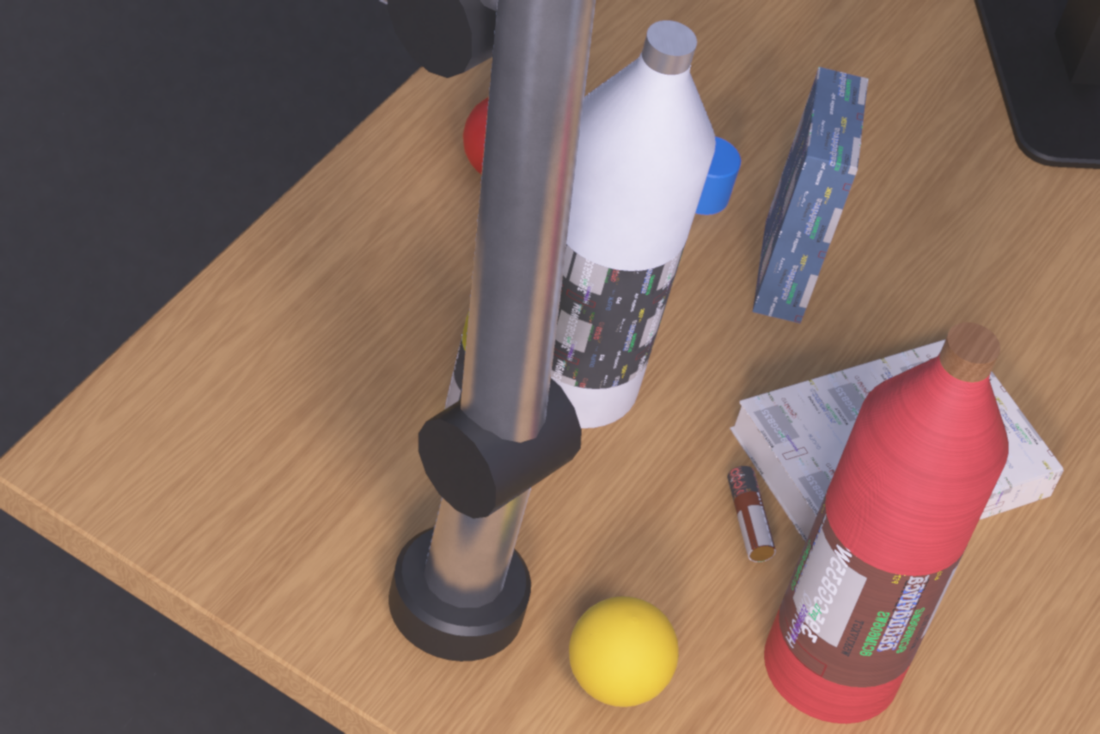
So how far away from us is the bottle at (629, 222) in this picture? Reply in plain English.
=> I'd say 1.78 m.
So how far away from us is the ball at (623, 651) in this picture? Reply in plain English.
=> It's about 1.75 m away.
What depth does the camera see the box at (810, 194) at? Reply in plain English.
=> Approximately 1.94 m.
Estimate the distance between the camera and the point at (697, 541). Reply in plain English.
=> Roughly 1.89 m from the viewpoint.
How far away from the viewer does the battery at (751, 514) sit? Reply in plain English.
=> Looks like 1.89 m.
